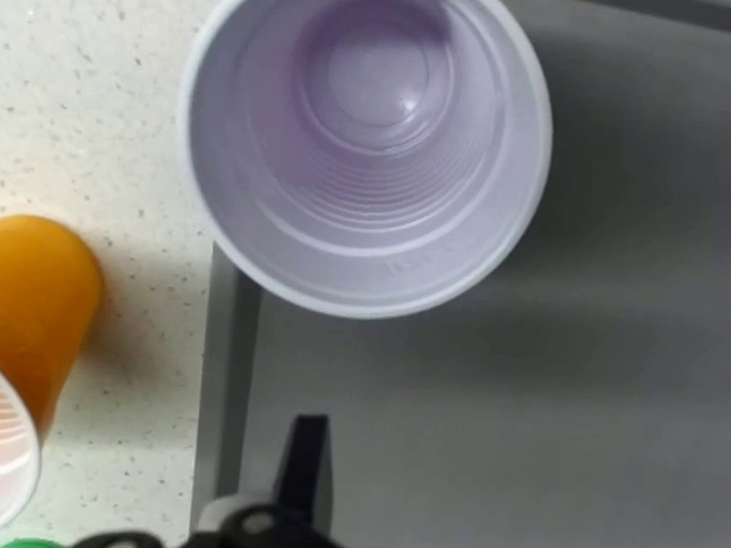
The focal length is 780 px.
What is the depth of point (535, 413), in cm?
37.5
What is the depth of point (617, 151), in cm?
31.3
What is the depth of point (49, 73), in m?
0.300
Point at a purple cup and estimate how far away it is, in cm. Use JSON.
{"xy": [366, 115], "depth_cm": 30.3}
